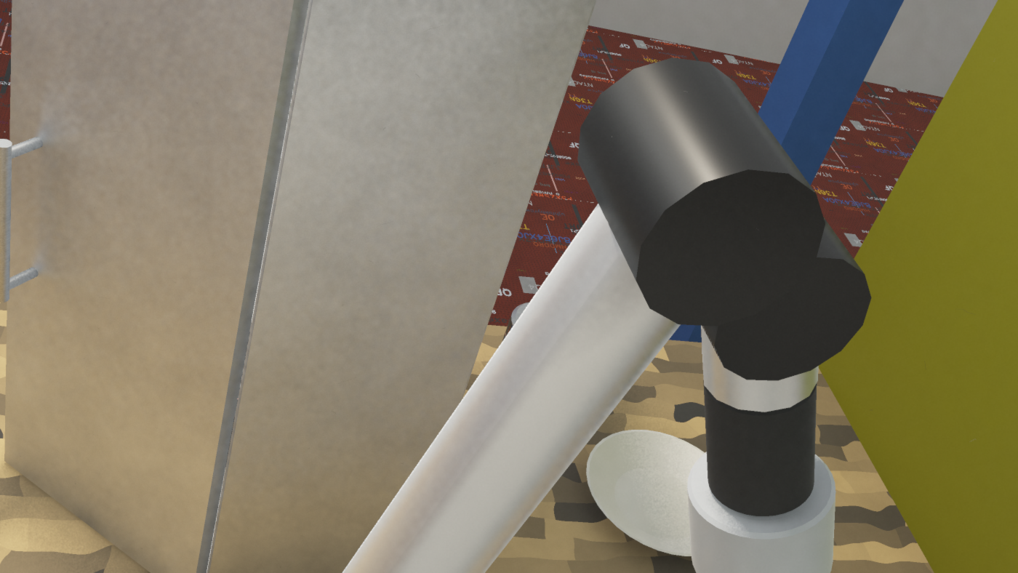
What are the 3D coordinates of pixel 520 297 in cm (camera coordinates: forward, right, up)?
(281.1, 2.7, -2.5)

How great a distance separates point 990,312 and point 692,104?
85.0cm

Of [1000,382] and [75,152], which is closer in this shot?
[75,152]

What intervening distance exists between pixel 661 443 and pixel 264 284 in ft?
1.996

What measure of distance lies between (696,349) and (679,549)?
1.160ft

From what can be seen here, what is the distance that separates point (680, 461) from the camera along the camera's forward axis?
125.7cm

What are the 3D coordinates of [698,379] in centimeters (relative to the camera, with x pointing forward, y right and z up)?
(140.0, 22.7, -11.2)

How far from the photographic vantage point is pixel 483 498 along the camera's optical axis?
21.55 inches

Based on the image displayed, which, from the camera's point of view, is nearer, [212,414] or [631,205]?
[631,205]

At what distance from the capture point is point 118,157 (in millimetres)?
783

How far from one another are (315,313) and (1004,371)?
734 millimetres

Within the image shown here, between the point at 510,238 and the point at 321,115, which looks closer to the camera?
the point at 321,115

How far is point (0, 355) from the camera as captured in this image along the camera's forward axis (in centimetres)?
113.3

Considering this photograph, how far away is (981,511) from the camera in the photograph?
1187mm

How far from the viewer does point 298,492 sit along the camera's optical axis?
92.2 centimetres

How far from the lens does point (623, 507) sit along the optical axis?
119.3 centimetres

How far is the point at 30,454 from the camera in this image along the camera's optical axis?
1005 millimetres

